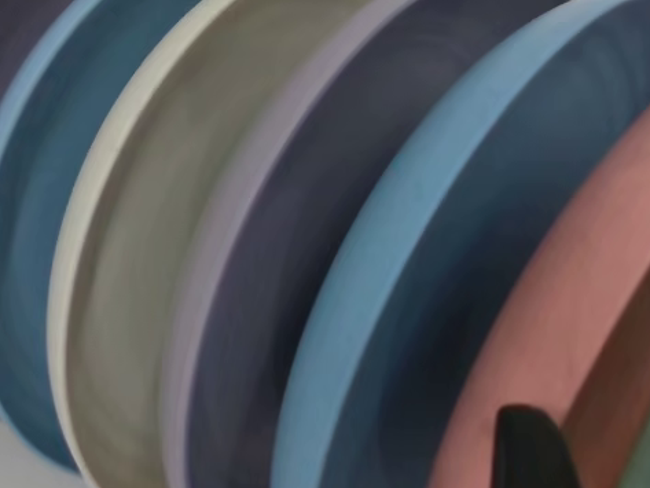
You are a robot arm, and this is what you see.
Question: Checking: how far is the spot at x=124, y=439 from my camera right now, in cm?
Answer: 23.2 cm

Question: I'd like the distance from the camera to the spot at x=237, y=322. (in cm)
Answer: 19.3 cm

Question: Checking: how far is the spot at x=353, y=48 from my camera right now, in cm?
Answer: 19.4 cm

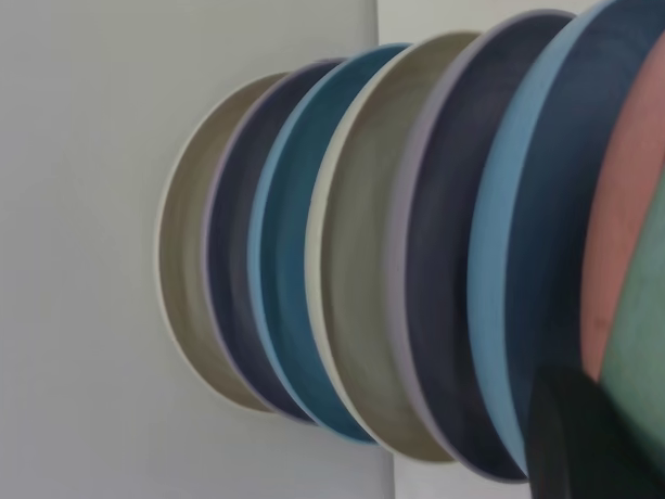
Question: Checking: how far is the spot at x=403, y=66 from my camera right now, in cm?
Answer: 27.0 cm

Question: I'd like the distance from the camera to the spot at x=468, y=156. (in cm)
Answer: 23.9 cm

Question: Checking: how far is the spot at x=361, y=475 from my camera right now, in cm?
Answer: 45.0 cm

